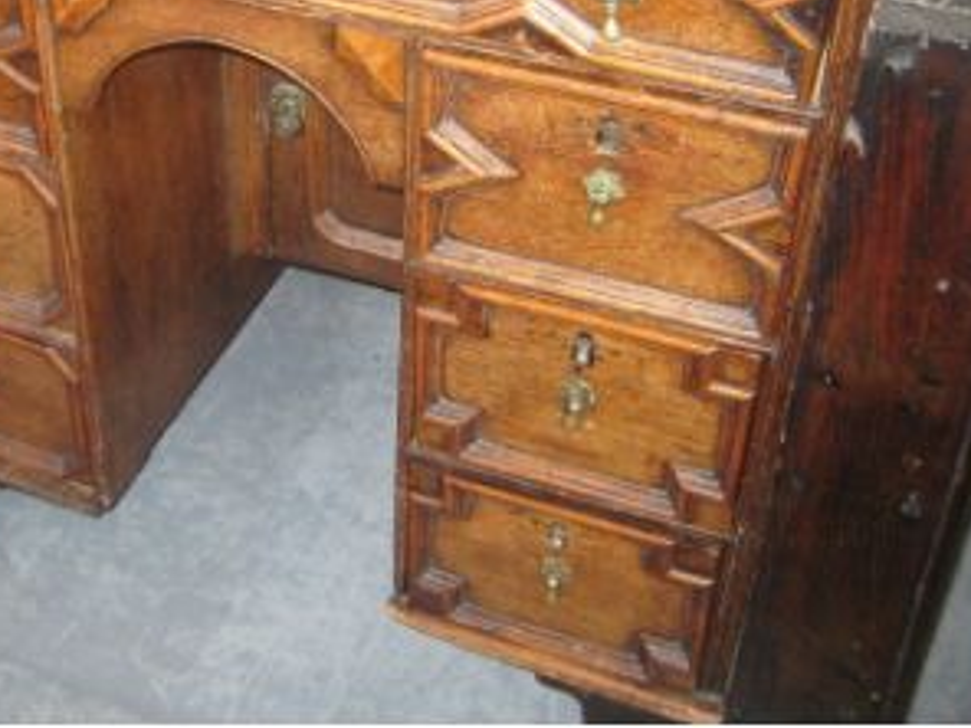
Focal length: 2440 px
Question: Give an estimate of the distance between the brass hardware at pixel (578,385) and point (129,526).
1. 0.38 m 2. 0.19 m 3. 0.73 m
Answer: 3

Question: camera to the dark wooden cabinet at pixel (349,109) distance pls
1. 1.89 m 2. 3.99 m 3. 0.90 m
Answer: 1

Question: Checking: how far is the dark wooden cabinet at pixel (349,109) from point (703,247)?
1. 0.55 m 2. 1.02 m 3. 0.29 m 4. 0.16 m
Answer: 3

Question: Which object, point (129,526) or the brass hardware at pixel (578,385), has more distance to the camera?
1. point (129,526) 2. the brass hardware at pixel (578,385)
Answer: 1

Question: From where this photo was taken, how far away is point (703,247)?
1. 1.83 m 2. 2.91 m
Answer: 1

Question: Point (733,142) is how far from the camera?
1. 2.56 m 2. 1.76 m
Answer: 2

